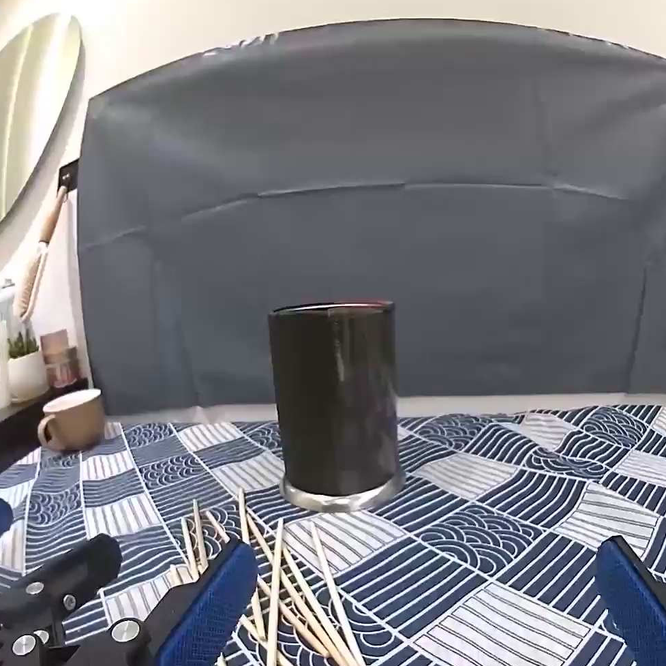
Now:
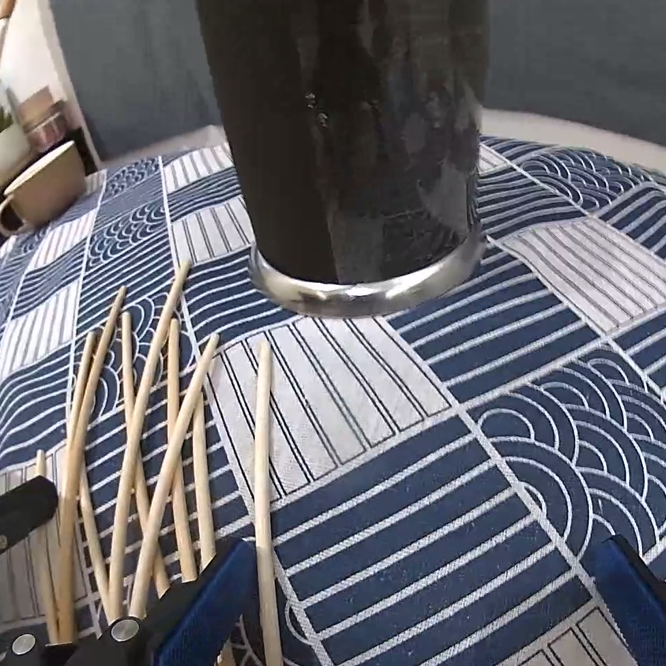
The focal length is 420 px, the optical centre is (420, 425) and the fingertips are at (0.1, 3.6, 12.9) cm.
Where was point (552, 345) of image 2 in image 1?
[447, 507]
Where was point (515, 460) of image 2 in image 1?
[439, 546]
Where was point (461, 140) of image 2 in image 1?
[389, 422]
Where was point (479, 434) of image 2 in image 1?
[420, 541]
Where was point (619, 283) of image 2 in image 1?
[477, 478]
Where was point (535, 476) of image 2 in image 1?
[449, 549]
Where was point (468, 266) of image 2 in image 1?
[398, 487]
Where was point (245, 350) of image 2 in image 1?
[298, 525]
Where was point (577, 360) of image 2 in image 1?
[460, 511]
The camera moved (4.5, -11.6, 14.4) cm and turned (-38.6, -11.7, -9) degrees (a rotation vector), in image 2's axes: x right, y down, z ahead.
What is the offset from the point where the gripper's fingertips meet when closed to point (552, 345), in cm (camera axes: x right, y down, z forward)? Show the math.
In image 1: (447, 507)
Lens distortion: small
Without the rotation = (447, 507) rotated by (38.6, 11.7, 9) degrees = (556, 216)
Shift in y = 216 - 345 = -129 px
Pixels from centre = 216 - 425 = -209 px
Depth = (focal length * move down - pixels from centre * move ahead) / shift = (420 * (-11.6) - (-209) * 14.4) / (-129) = (-4872 - (-3009.6)) / (-129) = -1862.4 / (-129) = 14.4 cm
Right of the camera: about 4.8 cm
Down from the camera: about -2.9 cm
From the fingertips = (right, down, depth) - fingertips = (4.8, -2.9, 14.4) - (0.1, 3.6, 12.9) = (4.7, -6.5, 1.5) cm
Would the fingertips close on that exact spot? no
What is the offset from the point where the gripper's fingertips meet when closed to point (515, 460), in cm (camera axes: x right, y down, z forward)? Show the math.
In image 1: (439, 546)
Lens distortion: small
Without the rotation = (439, 546) rotated by (38.6, 11.7, 9) degrees = (536, 260)
Shift in y = 260 - 460 = -200 px
Pixels from centre = 260 - 425 = -165 px
Depth = (focal length * move down - pixels from centre * move ahead) / shift = (420 * (-11.6) - (-165) * 14.4) / (-200) = (-4872 - (-2376)) / (-200) = -2496 / (-200) = 12.5 cm
Right of the camera = (x - centre x) * depth / focal length = (515 - 420) * 12.5 / 420 = 2.8 cm
Down from the camera = (y - centre y) * depth / focal length = (460 - 425) * 12.5 / 420 = 1.0 cm
From the fingertips = (right, down, depth) - fingertips = (2.8, 1.0, 12.5) - (0.1, 3.6, 12.9) = (2.7, -2.6, -0.4) cm
Would the fingertips close on that exact spot? no
